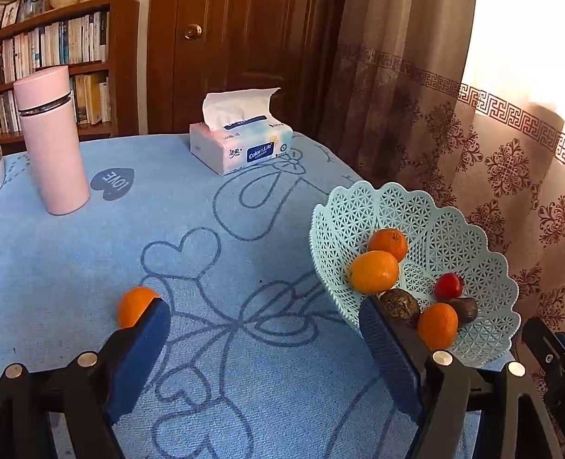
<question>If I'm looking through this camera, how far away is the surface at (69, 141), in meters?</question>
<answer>0.230 meters, roughly.</answer>
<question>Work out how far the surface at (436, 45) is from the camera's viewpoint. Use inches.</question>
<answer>It's about 24.7 inches away.</answer>
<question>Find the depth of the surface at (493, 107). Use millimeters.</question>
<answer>It's about 444 millimeters away.</answer>
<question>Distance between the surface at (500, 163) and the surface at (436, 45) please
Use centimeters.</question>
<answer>Roughly 40.8 centimeters in a straight line.</answer>
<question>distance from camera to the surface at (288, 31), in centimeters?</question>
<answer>It's about 100.2 centimeters away.</answer>
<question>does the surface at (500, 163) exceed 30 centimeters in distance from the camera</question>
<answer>yes</answer>
